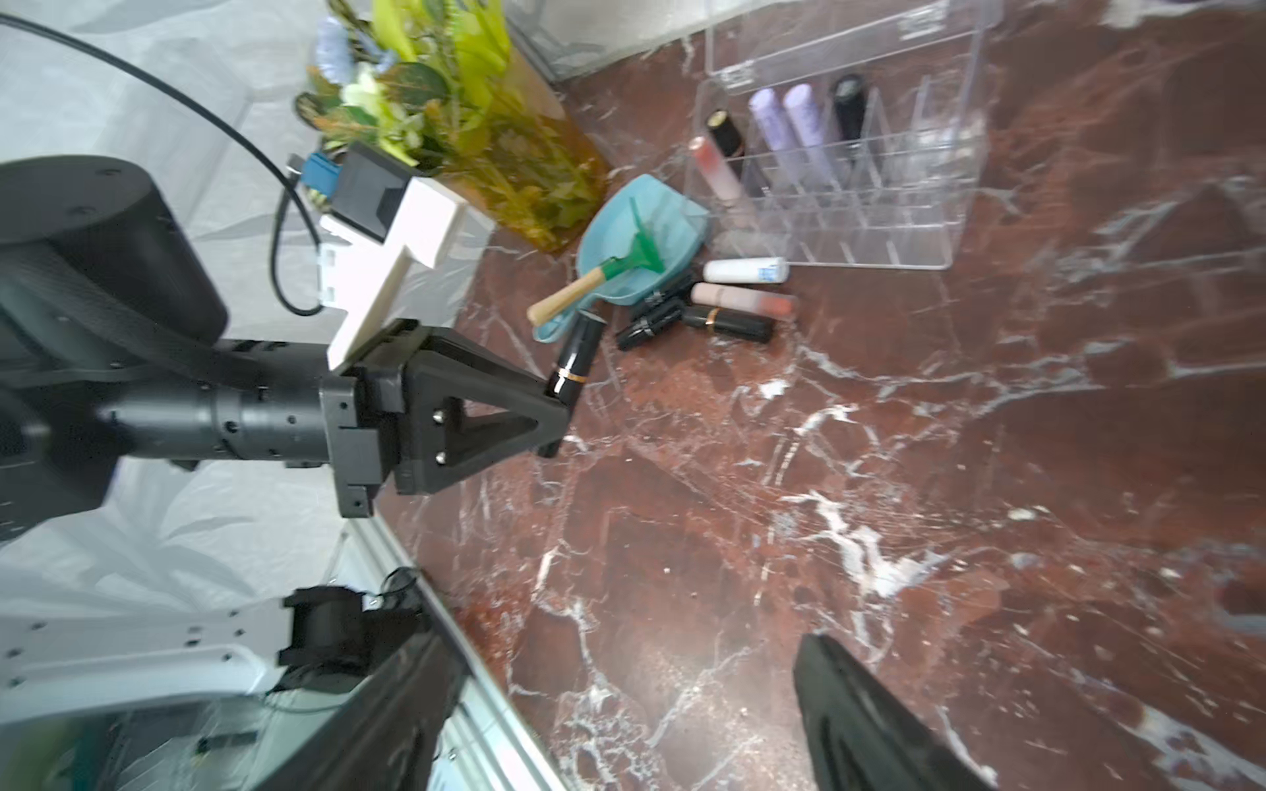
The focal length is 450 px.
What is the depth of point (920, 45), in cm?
25.7
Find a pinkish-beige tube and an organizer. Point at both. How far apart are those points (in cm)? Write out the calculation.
Pinkish-beige tube: pixel (762, 303), depth: about 35.3 cm
Organizer: pixel (872, 199), depth: about 33.3 cm
Gap across the image: about 10.3 cm
Depth gap = 35.3 - 33.3 = 2.0 cm
Straight-line distance = sqrt(gap across the image^2 + depth gap^2) = sqrt(10.3^2 + 2.0^2) = 10.5 cm
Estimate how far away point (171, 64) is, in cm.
50.1
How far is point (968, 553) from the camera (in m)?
0.25
